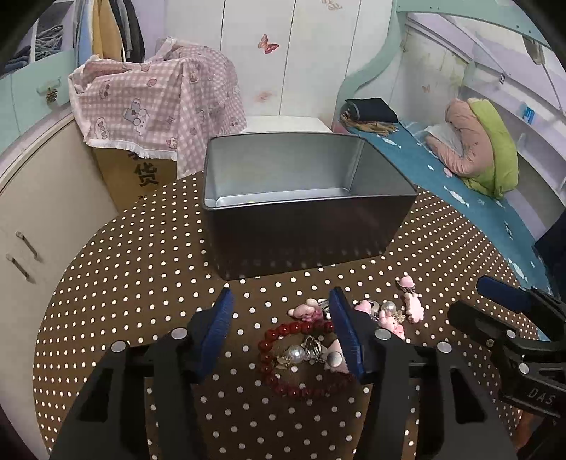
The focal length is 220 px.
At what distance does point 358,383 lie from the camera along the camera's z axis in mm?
110

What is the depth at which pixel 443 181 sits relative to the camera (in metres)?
0.910

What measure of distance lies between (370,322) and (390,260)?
11.3cm

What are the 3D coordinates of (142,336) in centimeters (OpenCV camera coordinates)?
(-9.8, 6.8, 11.6)

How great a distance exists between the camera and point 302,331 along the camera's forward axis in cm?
13.0

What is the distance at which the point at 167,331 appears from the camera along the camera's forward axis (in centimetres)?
12.2

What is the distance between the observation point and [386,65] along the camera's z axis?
3.348 ft

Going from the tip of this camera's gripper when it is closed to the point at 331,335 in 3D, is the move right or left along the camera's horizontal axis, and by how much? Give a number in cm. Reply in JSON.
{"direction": "right", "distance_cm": 3.2}

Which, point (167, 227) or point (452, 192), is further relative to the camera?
point (452, 192)

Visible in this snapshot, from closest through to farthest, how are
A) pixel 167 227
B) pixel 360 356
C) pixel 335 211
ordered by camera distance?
pixel 360 356 → pixel 335 211 → pixel 167 227

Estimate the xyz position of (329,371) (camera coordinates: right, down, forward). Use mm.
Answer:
(28, 84, 116)

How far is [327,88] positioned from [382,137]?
1.611 ft

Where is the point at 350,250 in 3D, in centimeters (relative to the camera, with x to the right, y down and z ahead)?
(5.0, 1.0, 16.1)

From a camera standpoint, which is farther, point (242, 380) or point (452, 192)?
point (452, 192)

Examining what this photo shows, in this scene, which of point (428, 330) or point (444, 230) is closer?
point (428, 330)

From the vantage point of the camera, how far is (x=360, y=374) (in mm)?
61

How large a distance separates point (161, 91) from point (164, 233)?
548 millimetres

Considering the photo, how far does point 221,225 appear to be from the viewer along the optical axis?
0.368 feet

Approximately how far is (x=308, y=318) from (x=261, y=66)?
4.650ft

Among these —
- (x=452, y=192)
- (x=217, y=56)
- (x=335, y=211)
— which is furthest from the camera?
(x=452, y=192)

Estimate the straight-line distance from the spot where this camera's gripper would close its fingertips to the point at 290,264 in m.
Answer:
0.030

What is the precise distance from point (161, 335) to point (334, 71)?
1.556 meters

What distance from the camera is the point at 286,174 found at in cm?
20.8

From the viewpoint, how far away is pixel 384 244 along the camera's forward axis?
0.169 m

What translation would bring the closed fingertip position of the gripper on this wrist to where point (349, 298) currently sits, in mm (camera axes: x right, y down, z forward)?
(48, 10, 22)

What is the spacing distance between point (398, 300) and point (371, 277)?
3.0 centimetres

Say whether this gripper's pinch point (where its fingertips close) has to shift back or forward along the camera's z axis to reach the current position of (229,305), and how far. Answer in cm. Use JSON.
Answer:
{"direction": "back", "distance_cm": 2.6}
